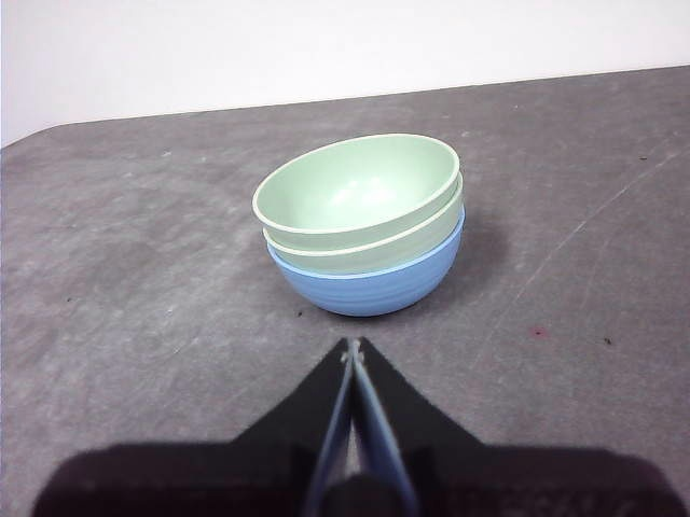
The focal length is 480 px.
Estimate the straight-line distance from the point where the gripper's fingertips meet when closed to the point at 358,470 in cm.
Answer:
12.7

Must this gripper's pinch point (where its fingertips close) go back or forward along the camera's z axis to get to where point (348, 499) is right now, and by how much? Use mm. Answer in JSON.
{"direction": "back", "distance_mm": 59}

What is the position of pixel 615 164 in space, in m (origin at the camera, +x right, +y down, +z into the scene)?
(0.238, -0.084, 0.444)

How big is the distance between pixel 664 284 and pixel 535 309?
3.19 inches

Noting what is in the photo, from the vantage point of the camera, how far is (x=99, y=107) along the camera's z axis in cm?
91.9

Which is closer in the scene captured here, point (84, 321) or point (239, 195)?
point (84, 321)

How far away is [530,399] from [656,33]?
0.572 meters

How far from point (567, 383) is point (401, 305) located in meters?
0.103

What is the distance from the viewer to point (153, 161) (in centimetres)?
69.2

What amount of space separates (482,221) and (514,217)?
26 millimetres

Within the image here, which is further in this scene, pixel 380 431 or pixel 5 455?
pixel 5 455

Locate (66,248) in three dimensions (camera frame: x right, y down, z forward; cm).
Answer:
(-29.3, -0.9, 49.9)

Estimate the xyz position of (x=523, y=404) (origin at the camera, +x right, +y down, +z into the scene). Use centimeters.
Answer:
(8.8, 7.7, 25.3)

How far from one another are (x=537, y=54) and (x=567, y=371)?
53.2 centimetres

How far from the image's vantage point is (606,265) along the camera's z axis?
332mm

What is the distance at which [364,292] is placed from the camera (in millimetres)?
288

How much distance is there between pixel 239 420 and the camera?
0.277m

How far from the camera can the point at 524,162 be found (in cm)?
48.2

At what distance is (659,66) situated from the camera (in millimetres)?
629

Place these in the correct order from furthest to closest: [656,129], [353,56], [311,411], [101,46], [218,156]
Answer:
[101,46] → [353,56] → [218,156] → [656,129] → [311,411]

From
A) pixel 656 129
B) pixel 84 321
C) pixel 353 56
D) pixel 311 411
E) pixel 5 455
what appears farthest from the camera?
pixel 353 56

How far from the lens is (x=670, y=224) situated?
356 mm

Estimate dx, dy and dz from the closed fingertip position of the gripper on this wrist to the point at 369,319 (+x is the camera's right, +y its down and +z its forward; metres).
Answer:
(0.011, 0.017, 0.197)

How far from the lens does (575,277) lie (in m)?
0.327

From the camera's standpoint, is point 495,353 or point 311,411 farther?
point 495,353

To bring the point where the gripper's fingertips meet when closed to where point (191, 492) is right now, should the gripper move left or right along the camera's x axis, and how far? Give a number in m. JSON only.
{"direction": "left", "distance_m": 0.017}

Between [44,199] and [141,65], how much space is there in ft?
1.042
